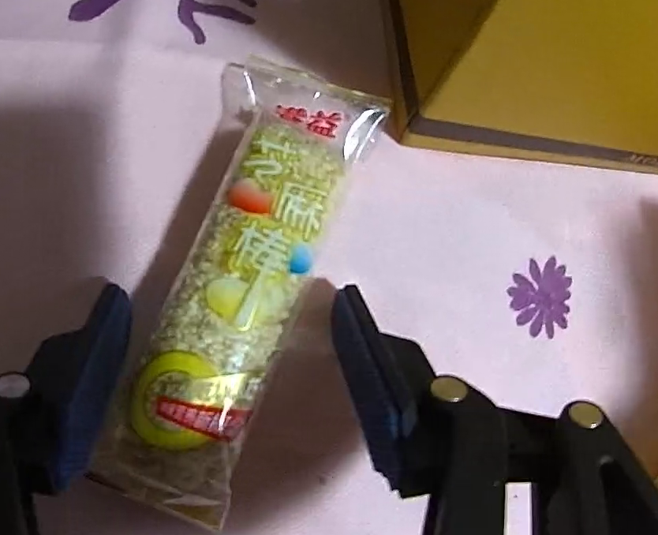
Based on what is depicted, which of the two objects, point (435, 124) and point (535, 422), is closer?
point (535, 422)

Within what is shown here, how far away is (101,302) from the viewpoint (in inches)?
4.06

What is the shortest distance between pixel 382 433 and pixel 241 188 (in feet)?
0.207

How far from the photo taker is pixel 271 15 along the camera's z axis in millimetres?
149

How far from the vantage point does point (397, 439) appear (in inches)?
3.22

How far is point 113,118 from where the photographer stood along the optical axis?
0.424 feet

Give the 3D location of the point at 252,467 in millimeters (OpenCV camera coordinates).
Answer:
(-18, 53, 119)

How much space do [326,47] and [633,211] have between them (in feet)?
0.441

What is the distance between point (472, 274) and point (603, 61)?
7.1 cm

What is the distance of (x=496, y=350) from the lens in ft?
0.459

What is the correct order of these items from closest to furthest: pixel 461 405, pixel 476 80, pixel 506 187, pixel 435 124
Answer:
pixel 461 405 < pixel 476 80 < pixel 435 124 < pixel 506 187

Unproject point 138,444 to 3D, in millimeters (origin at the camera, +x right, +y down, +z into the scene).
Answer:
(-39, 40, 95)

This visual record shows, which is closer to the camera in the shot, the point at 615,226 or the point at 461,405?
the point at 461,405

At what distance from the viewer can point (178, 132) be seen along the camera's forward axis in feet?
0.436

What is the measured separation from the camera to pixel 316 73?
0.481 ft

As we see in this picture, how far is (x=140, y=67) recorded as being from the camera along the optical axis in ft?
0.441

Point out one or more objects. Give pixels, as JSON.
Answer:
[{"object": "clear-wrapped sesame bar", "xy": [232, 294]}]

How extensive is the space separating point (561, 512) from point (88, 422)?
0.083 m
